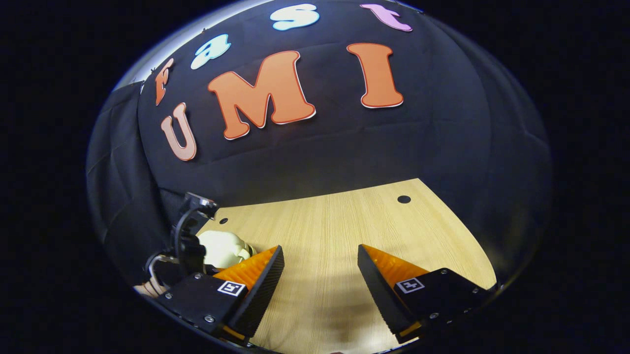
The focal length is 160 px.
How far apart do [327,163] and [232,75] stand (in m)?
0.52

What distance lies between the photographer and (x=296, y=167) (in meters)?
0.58

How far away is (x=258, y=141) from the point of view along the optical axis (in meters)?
0.53

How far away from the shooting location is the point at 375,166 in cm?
55.2

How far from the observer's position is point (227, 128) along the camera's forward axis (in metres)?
0.49

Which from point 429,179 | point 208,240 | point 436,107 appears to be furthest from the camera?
point 429,179

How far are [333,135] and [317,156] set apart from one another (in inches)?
4.01

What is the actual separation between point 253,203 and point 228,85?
0.60 m

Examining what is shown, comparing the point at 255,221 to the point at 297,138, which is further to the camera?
the point at 255,221

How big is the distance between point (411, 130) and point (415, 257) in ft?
1.49

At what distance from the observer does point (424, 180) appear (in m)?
0.57

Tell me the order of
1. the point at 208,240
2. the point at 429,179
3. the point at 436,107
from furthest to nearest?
the point at 429,179 → the point at 436,107 → the point at 208,240

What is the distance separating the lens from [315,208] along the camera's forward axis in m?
0.60

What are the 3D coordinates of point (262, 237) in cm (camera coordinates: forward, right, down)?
(51.7, -19.1, 22.9)

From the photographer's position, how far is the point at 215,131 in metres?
0.50

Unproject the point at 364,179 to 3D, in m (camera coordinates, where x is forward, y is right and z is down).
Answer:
(0.592, 0.193, -0.008)

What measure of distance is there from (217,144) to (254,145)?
0.576 ft

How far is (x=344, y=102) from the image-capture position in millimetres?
423

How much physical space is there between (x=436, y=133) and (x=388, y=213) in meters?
0.39

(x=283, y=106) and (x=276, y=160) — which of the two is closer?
(x=283, y=106)

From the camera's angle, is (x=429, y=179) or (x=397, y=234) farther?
(x=429, y=179)

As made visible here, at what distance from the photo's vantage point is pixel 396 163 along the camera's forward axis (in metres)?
0.54

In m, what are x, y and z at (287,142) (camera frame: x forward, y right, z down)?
(0.522, -0.095, -0.152)
